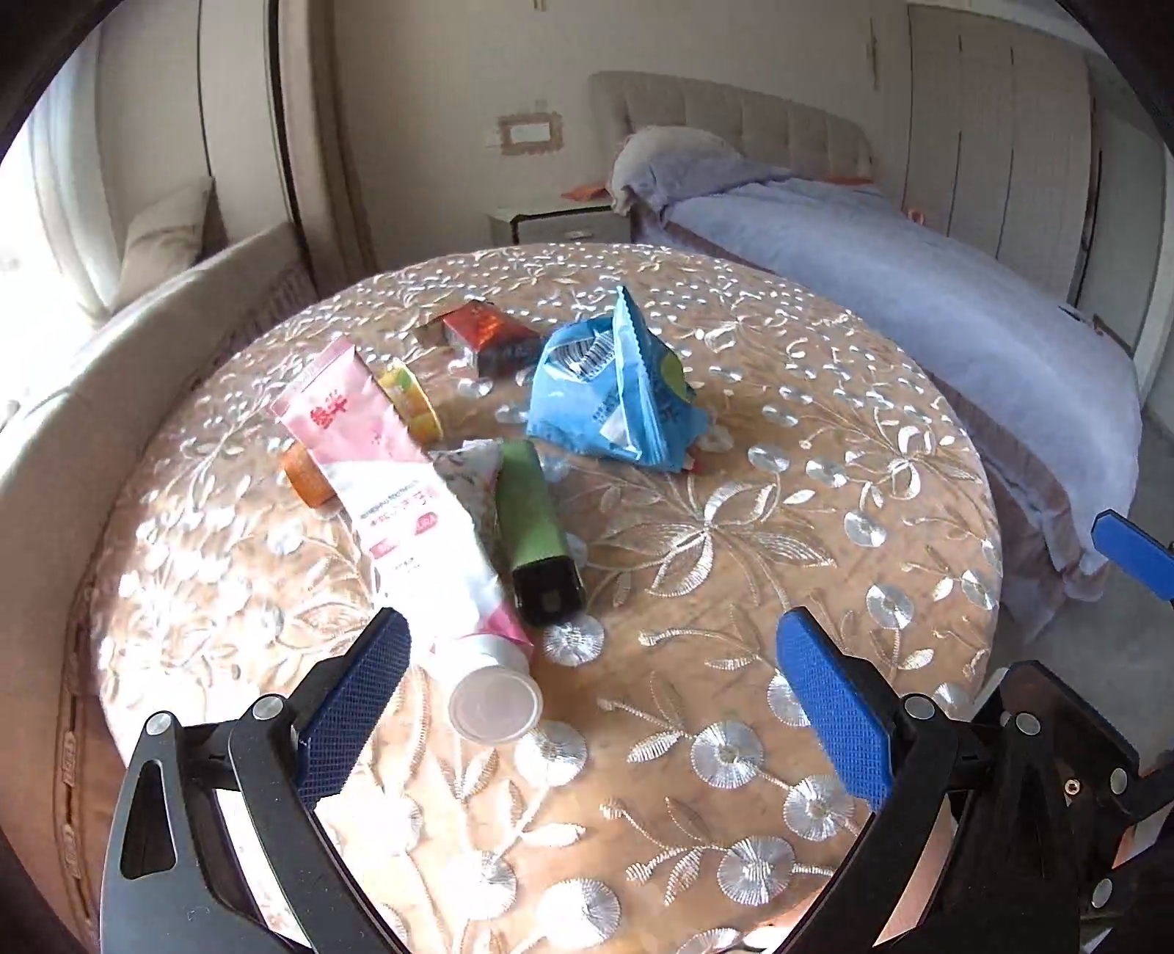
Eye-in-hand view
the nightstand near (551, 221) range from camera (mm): 1401
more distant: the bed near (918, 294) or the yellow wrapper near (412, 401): bed
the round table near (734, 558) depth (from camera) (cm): 18.9
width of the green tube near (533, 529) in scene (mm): 26
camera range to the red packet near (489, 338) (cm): 28.9
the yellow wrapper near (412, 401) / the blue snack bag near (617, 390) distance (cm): 10.8
